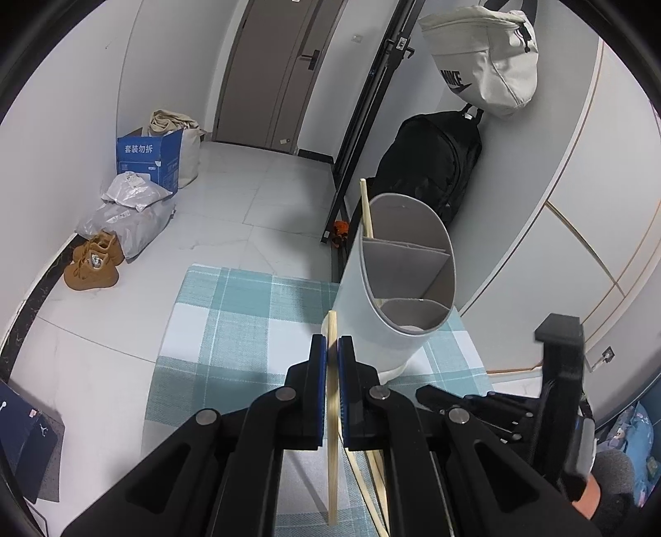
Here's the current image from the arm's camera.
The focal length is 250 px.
Tell me how far into the scene pixel column 317, row 430 sits, measured from the camera. (in cm) Answer in a sentence. From the look of it, pixel column 317, row 430 is 6.7 centimetres from the camera.
how far between pixel column 444, row 432 and pixel column 201, row 111
(in cm) Answer in a sentence. The actual distance between pixel column 444, row 432 and pixel column 201, row 111 is close to 254.4 centimetres.
What's the depth of pixel column 444, row 432 in this frame in cm? Answer in a sentence. The depth of pixel column 444, row 432 is 6.3 centimetres.
the depth at pixel column 352, row 309 in cm? Answer in a sentence. In camera coordinates, pixel column 352, row 309 has a depth of 22.9 centimetres.
Given pixel column 186, row 127 and pixel column 364, row 72, return the one farther from the camera. Answer in a sentence. Seen from the camera, of pixel column 186, row 127 and pixel column 364, row 72 the further one is pixel column 364, row 72.
need distance pixel column 364, row 72 to pixel column 186, row 127
(in cm) Answer in a sentence. distance from pixel column 364, row 72 to pixel column 186, row 127 is roughly 168.2 centimetres
